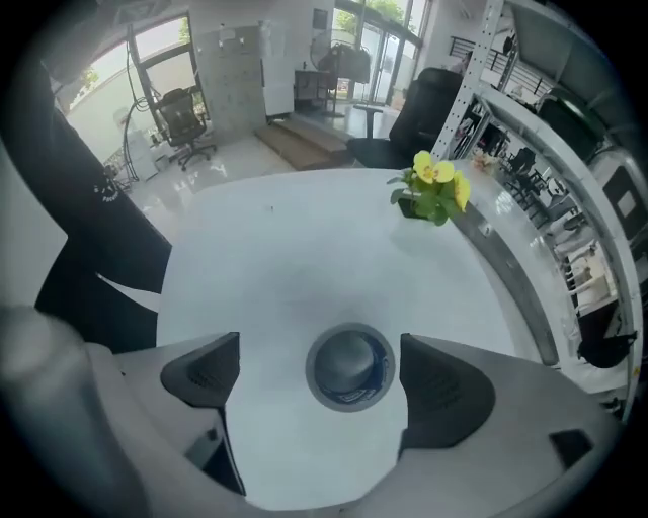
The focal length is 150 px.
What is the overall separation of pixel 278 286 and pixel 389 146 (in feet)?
4.218

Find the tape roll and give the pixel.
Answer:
(349,364)

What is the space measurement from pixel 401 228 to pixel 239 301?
296mm

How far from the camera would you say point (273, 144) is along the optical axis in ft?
5.069

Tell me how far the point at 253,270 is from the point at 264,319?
7.4 cm

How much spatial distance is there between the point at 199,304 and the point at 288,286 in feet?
0.448

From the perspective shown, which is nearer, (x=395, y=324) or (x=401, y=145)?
(x=395, y=324)

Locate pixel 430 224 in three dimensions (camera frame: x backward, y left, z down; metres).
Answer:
(-0.279, -0.225, -0.078)

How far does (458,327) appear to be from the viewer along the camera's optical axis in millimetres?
180

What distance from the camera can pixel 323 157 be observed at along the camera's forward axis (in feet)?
4.624

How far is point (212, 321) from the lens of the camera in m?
0.175

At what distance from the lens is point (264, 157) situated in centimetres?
157.8

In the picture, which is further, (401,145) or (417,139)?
(401,145)

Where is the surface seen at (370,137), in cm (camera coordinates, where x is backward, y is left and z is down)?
(-96.6, -35.9, -96.0)

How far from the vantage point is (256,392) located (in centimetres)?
13.7

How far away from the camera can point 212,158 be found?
1.563 meters

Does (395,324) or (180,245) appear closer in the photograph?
(395,324)

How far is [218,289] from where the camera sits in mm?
197
